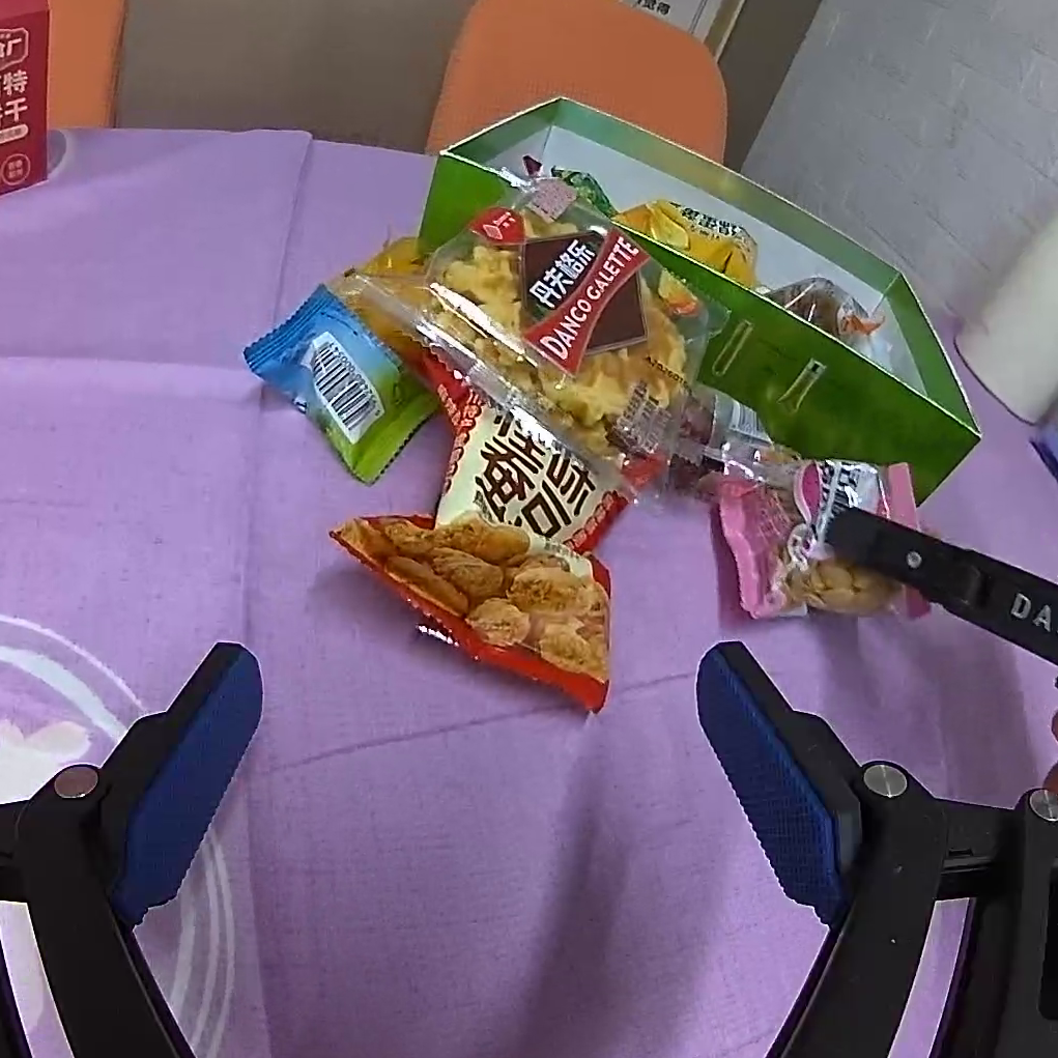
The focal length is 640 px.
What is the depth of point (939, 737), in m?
0.194
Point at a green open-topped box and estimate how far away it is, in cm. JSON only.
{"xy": [830, 401], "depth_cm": 24.9}
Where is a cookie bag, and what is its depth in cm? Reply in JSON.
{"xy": [525, 607], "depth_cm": 16.9}
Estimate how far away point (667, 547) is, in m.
0.224
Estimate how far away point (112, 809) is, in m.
0.064
